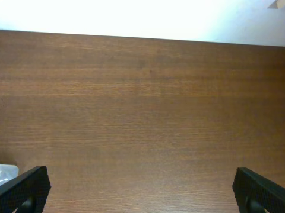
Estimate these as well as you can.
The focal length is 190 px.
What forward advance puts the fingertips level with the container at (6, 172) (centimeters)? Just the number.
15.7

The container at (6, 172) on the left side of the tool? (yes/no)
yes

